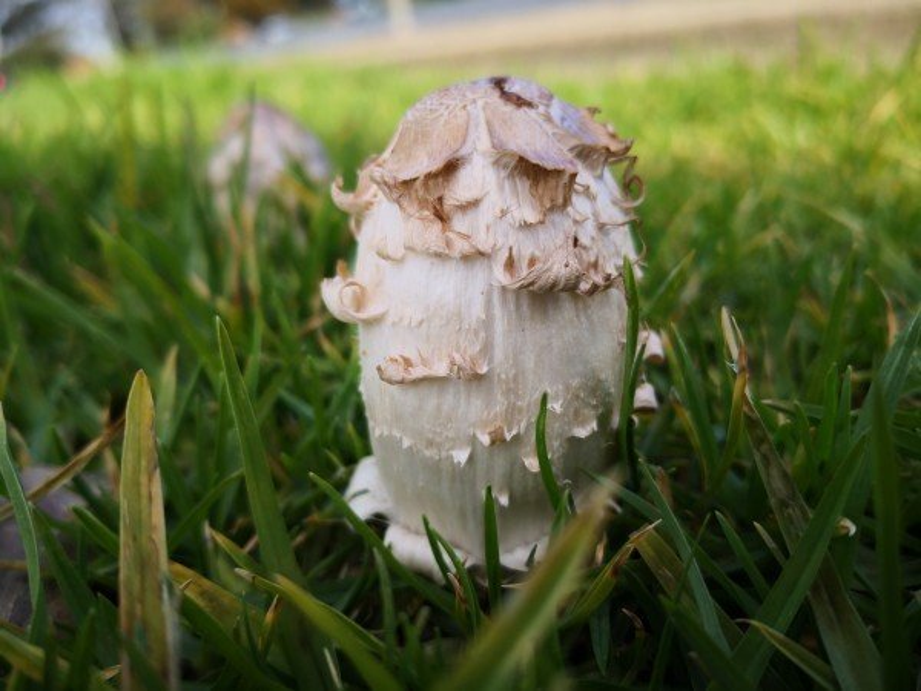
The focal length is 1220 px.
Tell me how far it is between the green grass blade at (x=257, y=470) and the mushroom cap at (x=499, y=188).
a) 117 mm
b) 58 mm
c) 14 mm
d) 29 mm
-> b
